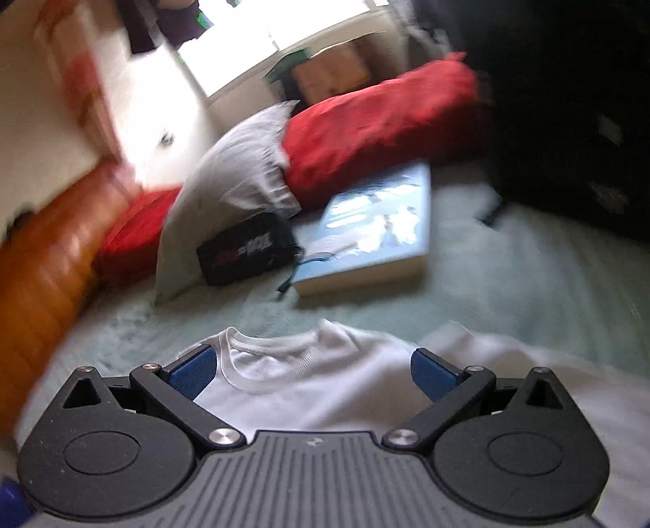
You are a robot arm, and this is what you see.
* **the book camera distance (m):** 0.380
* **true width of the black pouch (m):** 0.097
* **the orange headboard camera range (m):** 1.231
